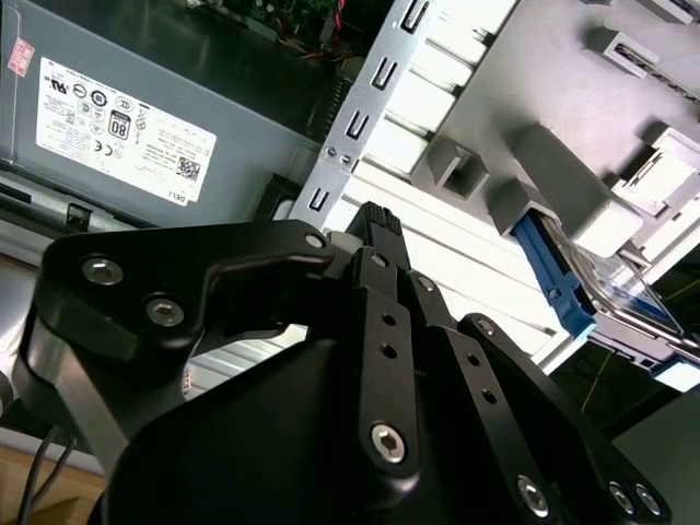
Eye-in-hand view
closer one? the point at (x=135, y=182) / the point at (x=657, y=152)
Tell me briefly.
the point at (x=135, y=182)
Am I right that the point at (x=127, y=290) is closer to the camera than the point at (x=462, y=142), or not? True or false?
True.
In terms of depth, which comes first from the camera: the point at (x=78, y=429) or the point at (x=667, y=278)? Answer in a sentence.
That would be the point at (x=78, y=429).
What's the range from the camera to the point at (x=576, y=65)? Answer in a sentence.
Its depth is about 310 millimeters.
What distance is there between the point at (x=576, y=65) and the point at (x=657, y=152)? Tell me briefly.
95 millimeters
